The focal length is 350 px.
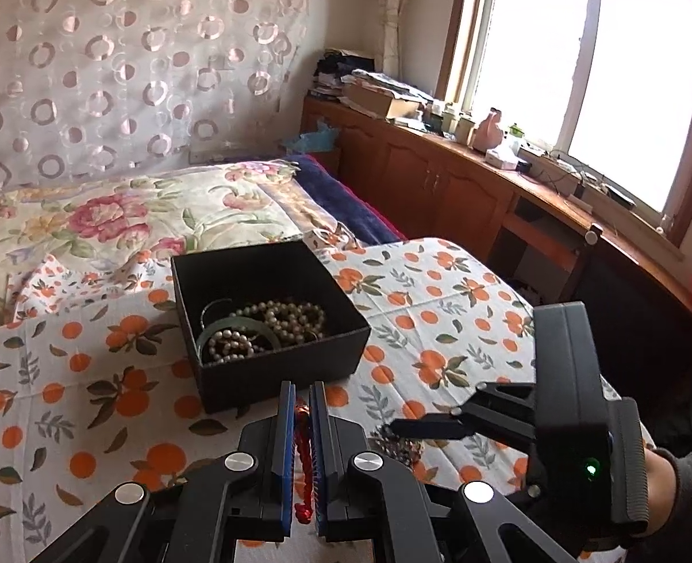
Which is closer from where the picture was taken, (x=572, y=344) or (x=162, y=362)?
(x=572, y=344)

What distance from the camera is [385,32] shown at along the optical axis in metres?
1.780

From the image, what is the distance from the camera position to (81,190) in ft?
3.251

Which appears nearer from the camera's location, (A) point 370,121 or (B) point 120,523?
(B) point 120,523

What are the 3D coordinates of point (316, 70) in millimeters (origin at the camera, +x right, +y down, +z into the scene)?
(-150, -1399, 2040)

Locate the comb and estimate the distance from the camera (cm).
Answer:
[398, 441], 24.3 cm

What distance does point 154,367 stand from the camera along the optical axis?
0.814ft

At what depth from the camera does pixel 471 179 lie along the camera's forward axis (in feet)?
4.611

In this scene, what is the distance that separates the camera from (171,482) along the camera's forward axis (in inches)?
7.07

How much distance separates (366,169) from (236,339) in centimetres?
174.5

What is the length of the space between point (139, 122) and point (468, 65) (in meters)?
1.915

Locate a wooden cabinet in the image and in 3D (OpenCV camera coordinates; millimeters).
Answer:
(447, 178), at (462, -462, 1502)

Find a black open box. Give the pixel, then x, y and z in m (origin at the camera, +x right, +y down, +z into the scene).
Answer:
(271, 328), at (-0.062, 0.039, 0.288)

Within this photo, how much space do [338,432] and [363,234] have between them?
102.8cm

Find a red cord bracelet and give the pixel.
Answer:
(303, 465)

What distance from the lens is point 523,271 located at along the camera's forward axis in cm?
167.3

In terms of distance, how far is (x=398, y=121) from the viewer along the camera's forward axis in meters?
1.693

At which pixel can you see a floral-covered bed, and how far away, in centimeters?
[102, 223], 85.5 centimeters

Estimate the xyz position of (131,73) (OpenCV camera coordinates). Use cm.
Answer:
(-108.5, -114.1, 138.8)

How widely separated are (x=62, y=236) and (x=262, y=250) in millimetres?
861

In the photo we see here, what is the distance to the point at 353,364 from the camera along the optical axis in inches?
11.01

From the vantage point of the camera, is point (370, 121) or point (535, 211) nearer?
point (535, 211)
